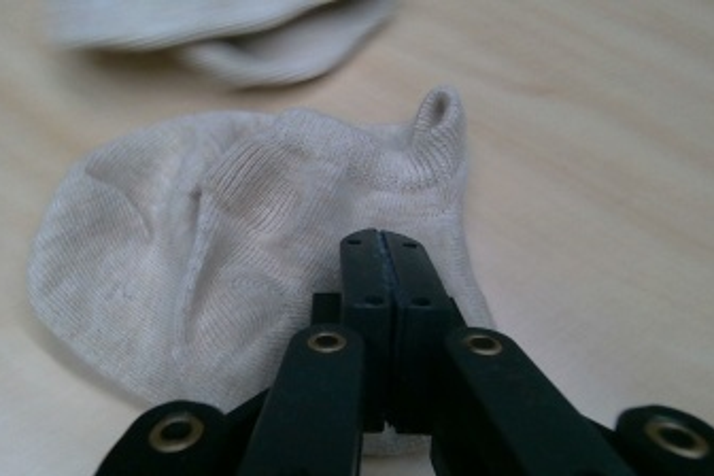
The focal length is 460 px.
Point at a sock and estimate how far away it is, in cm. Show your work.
Position in the image: (202, 215)
Endpoints: (29, 287), (461, 229)
Span in pixels = sqrt((461 - 29)^2 + (287 - 229)^2) = 436 px
Physical span: about 9.2 cm
Depth = focal length * physical span / span in pixels = 460 * 9.2 / 436 = 9.7 cm
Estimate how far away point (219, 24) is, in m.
0.125
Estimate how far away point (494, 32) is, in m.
0.159
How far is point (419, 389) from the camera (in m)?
0.078
